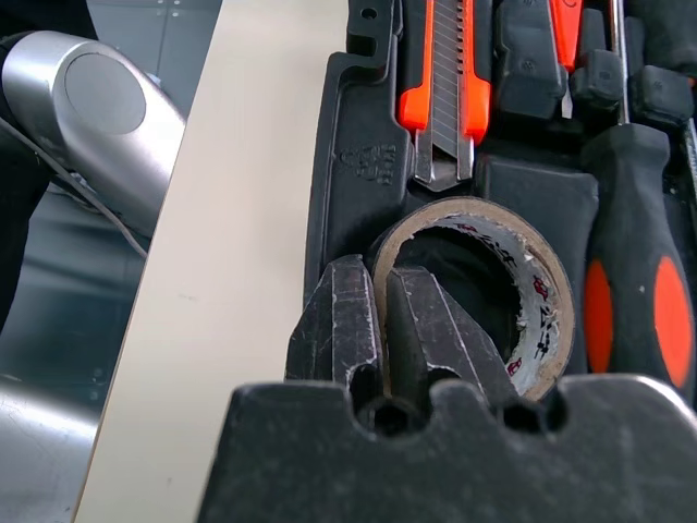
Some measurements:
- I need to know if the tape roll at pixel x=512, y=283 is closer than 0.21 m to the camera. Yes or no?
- yes
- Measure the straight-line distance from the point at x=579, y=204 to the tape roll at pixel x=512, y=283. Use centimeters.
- roughly 3.1 cm
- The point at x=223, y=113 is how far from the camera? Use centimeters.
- Somewhere near 19.3 cm.
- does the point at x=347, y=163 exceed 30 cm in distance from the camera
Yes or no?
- no
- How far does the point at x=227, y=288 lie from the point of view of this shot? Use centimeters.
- It's 16.4 cm away.
